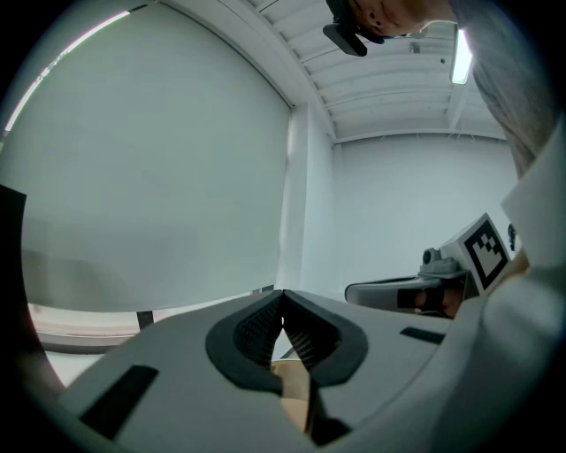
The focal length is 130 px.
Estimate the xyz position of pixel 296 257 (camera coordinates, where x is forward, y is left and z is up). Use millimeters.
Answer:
(1017, -101, -234)

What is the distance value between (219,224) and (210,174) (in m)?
0.26

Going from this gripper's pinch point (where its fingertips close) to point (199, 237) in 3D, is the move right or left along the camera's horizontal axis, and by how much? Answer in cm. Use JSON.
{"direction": "left", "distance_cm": 40.5}

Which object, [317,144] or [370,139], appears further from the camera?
[370,139]

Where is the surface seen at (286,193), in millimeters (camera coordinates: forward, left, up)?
(1150, -29, 296)

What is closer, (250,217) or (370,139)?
(250,217)

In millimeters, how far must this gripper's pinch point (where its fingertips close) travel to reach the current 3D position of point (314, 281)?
1253

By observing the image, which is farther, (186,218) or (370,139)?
(370,139)

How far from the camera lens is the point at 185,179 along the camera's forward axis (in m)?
0.50

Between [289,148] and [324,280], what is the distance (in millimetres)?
1520

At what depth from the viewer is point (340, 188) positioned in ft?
6.28

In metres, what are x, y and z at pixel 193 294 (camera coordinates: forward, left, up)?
(0.524, 0.430, -0.321)

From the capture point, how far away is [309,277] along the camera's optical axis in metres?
1.11

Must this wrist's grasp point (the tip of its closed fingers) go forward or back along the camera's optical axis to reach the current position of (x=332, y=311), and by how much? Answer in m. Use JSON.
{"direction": "back", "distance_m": 0.044}

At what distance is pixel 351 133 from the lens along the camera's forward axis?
176.8 cm

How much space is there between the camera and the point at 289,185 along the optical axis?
114.9cm

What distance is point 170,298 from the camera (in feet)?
1.43

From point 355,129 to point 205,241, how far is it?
254.8 centimetres

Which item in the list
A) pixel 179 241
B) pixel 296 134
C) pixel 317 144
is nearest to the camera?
pixel 179 241

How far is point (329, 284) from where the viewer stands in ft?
5.62

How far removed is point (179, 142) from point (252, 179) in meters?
0.47

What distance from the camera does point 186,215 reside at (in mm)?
515

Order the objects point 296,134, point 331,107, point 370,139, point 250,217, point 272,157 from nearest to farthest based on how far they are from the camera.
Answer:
1. point 250,217
2. point 272,157
3. point 296,134
4. point 331,107
5. point 370,139

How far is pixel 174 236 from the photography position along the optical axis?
0.47 meters

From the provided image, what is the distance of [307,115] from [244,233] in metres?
1.38

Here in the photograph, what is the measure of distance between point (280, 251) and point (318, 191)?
0.72 metres

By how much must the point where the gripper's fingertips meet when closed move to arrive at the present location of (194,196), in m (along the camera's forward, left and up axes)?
(0.431, 0.421, 0.193)
